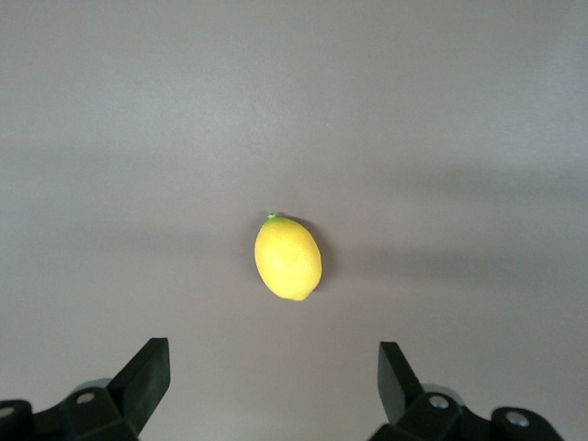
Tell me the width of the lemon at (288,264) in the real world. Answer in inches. 2.9 inches.
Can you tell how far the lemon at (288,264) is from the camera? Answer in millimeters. 348 millimeters.
